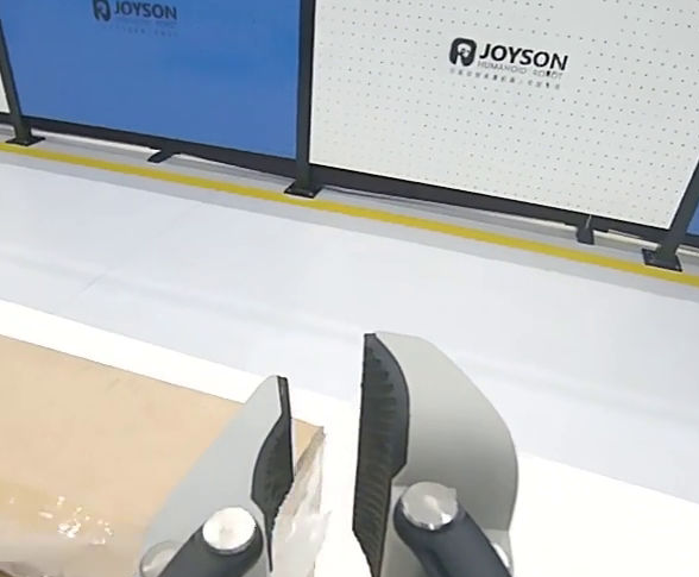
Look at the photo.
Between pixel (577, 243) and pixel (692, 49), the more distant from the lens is pixel (577, 243).
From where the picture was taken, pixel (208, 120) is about 2.56 m away.
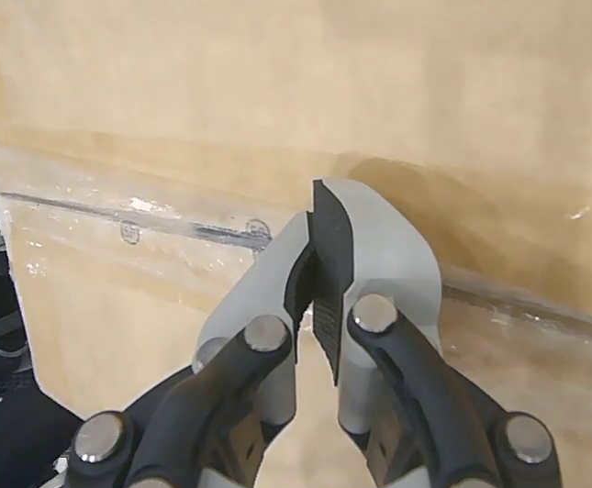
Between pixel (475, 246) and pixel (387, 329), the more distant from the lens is pixel (475, 246).
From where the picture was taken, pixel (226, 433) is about 0.08 m away.
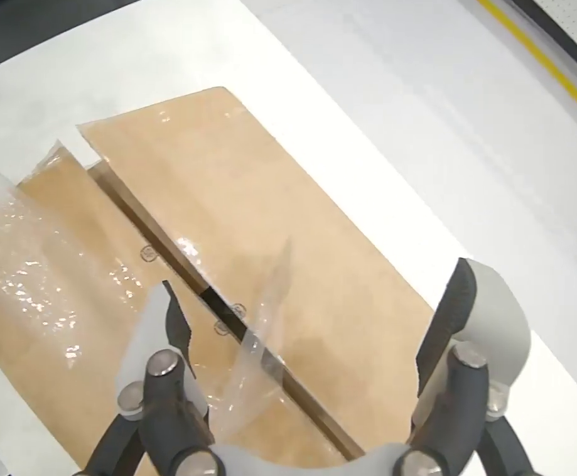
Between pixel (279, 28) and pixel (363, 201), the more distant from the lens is pixel (279, 28).
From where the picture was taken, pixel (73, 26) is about 0.74 m away.
